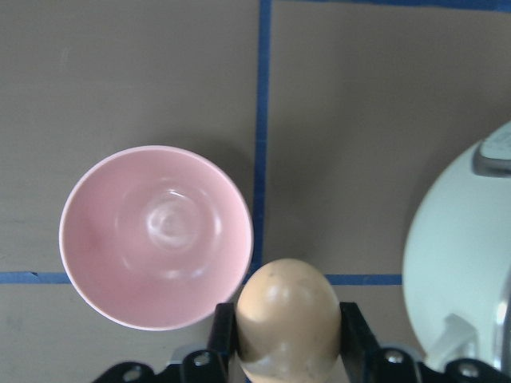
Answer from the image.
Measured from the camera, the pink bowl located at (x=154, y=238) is 11.8 inches away.
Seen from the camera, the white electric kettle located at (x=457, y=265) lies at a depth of 9.7 inches.
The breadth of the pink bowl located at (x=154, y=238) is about 5.1 inches.
